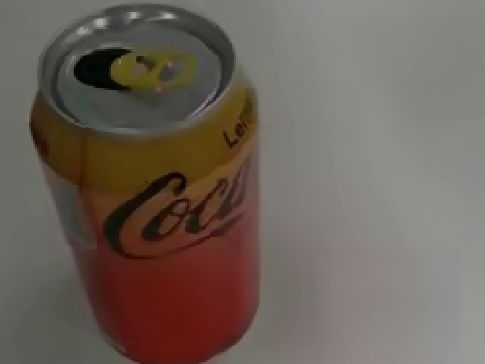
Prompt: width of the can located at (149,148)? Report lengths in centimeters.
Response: 6.0

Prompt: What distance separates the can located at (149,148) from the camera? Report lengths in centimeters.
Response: 19.6

